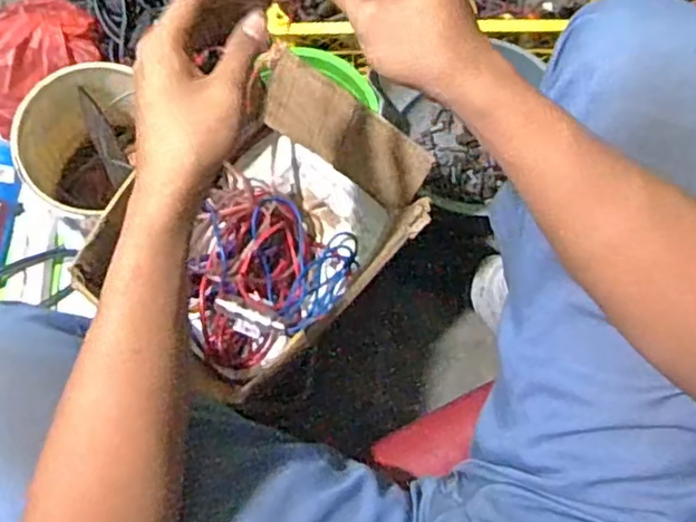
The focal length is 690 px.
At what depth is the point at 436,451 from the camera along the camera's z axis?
672mm

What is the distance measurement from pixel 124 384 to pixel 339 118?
0.374 metres

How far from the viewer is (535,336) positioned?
1.725 feet

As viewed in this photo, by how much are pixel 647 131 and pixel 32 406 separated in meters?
0.438

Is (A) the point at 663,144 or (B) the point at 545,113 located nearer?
(B) the point at 545,113

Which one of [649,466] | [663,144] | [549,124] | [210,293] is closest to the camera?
[549,124]

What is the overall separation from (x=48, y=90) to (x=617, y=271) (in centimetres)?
66.3

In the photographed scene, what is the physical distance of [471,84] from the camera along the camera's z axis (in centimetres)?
40.2

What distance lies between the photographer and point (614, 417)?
49.4cm

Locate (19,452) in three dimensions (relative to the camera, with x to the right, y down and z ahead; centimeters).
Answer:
(-21.4, 12.4, 45.1)

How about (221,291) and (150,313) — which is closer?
(150,313)

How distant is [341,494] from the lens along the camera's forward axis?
0.529 m

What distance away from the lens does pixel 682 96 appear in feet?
1.423

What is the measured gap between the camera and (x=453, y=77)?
40.4 centimetres

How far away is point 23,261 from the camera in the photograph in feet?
2.950

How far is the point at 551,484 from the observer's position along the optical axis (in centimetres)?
51.7

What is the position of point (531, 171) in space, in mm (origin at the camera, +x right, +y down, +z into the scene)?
(108, -53, 408)

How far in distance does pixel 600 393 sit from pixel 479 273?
0.351 m

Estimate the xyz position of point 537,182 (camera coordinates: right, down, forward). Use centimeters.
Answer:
(11.2, -4.6, 40.9)

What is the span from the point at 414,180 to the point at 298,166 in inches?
6.92

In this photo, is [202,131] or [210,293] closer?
[202,131]

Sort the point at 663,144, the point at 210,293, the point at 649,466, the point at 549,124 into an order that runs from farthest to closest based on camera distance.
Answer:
the point at 210,293
the point at 649,466
the point at 663,144
the point at 549,124

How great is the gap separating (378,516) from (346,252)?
1.017ft
